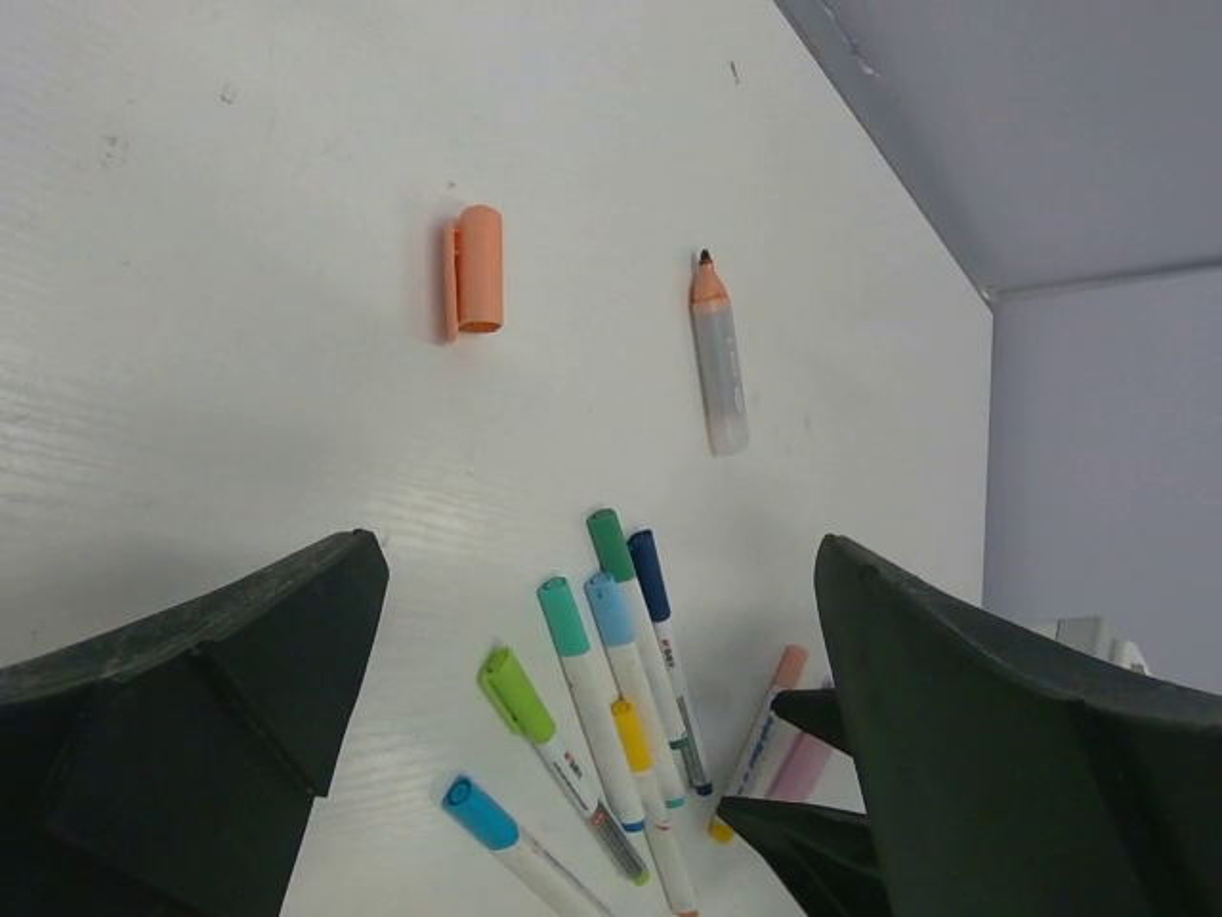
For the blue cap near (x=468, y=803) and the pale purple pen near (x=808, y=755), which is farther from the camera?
the pale purple pen
